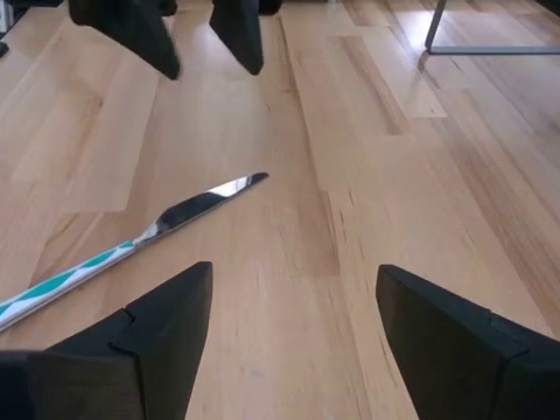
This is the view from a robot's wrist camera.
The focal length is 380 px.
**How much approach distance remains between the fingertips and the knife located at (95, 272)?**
around 10.4 centimetres

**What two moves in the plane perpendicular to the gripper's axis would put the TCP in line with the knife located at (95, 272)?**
11.3 centimetres left; 5.7 centimetres down

